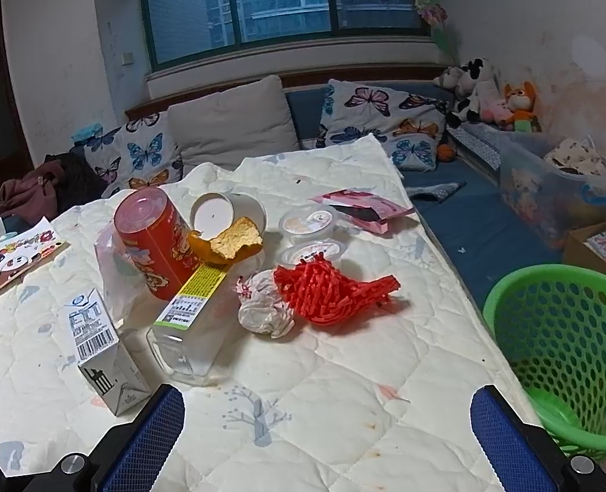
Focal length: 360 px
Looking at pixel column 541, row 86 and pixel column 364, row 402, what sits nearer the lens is pixel column 364, row 402.
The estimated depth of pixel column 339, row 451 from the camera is two hundred three millimetres.
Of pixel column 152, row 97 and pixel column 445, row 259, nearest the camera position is pixel column 445, row 259.
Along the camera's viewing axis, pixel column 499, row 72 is one thousand three hundred eighty-one millimetres out.
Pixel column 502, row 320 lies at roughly three hundred seventy-seven millimetres from the camera.
